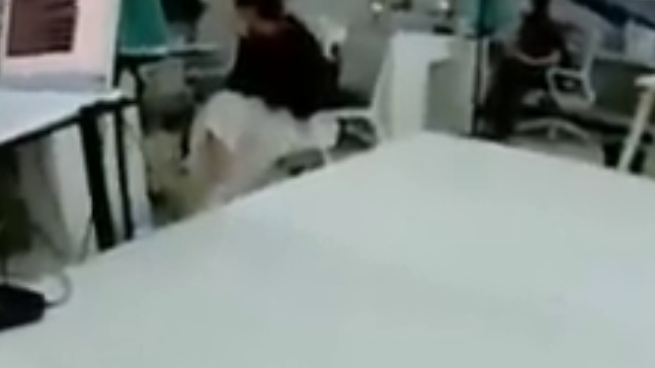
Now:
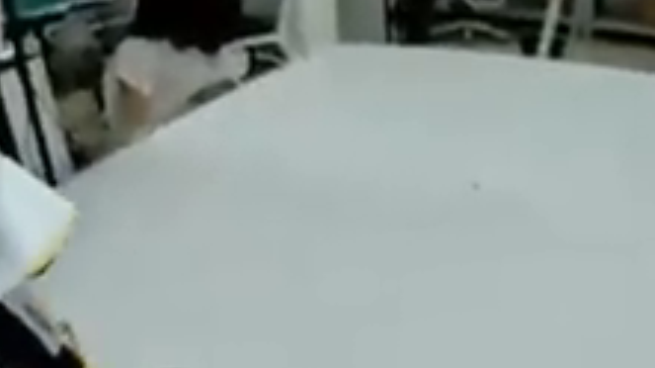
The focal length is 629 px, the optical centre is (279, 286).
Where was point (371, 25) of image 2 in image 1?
[460, 112]
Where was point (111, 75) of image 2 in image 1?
[200, 124]
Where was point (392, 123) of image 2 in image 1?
[484, 224]
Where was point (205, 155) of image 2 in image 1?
[298, 229]
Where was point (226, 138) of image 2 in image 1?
[319, 214]
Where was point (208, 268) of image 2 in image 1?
[294, 348]
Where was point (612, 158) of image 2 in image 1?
out of view
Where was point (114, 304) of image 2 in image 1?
out of view
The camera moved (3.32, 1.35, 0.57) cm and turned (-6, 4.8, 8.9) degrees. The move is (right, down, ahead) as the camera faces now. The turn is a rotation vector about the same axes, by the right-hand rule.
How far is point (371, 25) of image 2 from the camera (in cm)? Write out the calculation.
Match in image 1: (460, 112)
Lens distortion: too large to triangulate
Depth by eye ≈ 388.1 cm
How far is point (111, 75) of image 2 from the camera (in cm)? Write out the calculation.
Match in image 1: (200, 124)
Lens distortion: too large to triangulate
Depth by eye ≈ 251.5 cm
